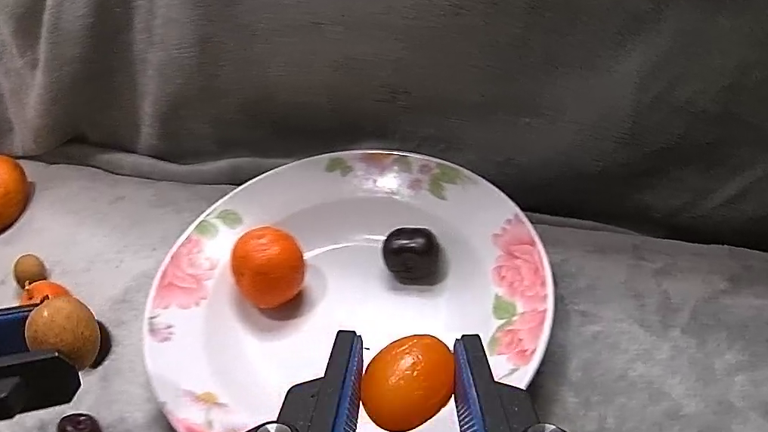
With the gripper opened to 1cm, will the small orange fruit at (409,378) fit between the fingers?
No
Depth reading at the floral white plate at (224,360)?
18.9cm
